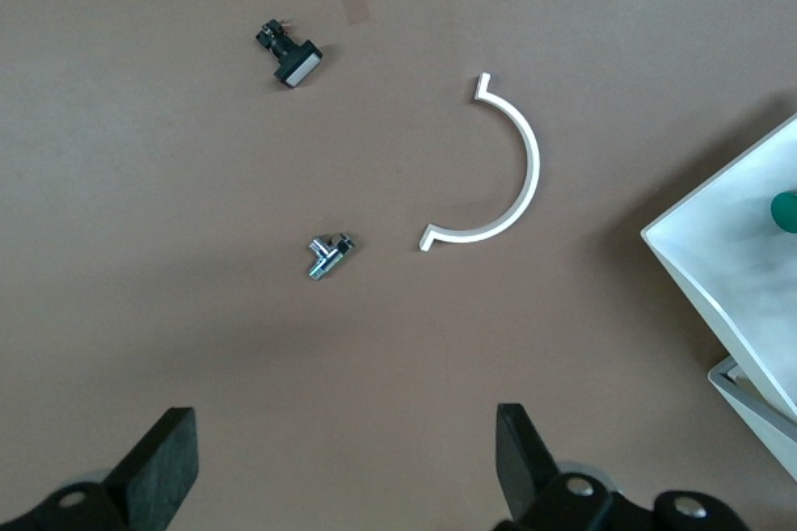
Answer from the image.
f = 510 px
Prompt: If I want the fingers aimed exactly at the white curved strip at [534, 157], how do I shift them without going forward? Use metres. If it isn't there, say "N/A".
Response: right: 0.168 m and up: 0.099 m

